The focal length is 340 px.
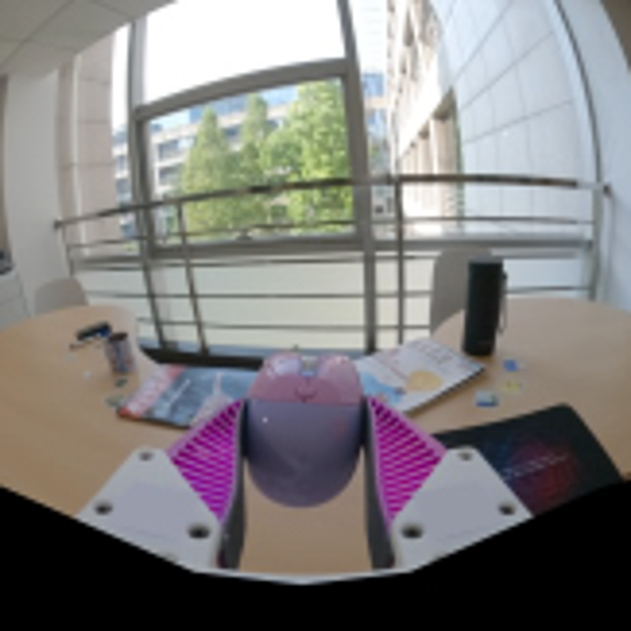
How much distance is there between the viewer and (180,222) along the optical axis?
1.972 metres

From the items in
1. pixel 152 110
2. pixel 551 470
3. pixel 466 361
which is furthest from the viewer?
pixel 152 110

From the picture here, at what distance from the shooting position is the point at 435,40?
1.757 meters

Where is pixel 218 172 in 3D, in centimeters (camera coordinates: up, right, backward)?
(86.4, -59.0, -187.5)

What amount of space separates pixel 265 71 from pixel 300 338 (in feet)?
5.439

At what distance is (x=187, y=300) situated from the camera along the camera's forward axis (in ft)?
7.254

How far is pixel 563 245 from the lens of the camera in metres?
1.660

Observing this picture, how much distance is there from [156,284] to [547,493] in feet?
8.086

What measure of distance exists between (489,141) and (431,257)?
1.078 m

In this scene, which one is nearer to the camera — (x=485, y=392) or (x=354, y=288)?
(x=485, y=392)

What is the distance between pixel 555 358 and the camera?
2.030ft

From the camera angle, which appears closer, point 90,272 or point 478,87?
point 478,87

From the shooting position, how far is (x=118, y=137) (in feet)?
7.210

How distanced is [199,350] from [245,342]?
1.161ft

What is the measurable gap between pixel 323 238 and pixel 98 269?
6.114ft

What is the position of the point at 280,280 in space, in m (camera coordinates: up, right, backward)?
(0.206, -0.207, -2.006)

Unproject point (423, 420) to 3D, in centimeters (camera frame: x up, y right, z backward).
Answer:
(-17.7, 18.0, -52.8)

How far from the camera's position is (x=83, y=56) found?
177.0 centimetres

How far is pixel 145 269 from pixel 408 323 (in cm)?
181.2

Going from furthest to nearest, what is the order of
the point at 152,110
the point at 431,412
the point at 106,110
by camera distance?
the point at 106,110 > the point at 152,110 > the point at 431,412

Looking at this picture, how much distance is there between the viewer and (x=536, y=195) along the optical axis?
158.8 centimetres

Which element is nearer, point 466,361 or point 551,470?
point 551,470

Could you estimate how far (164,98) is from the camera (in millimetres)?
1751
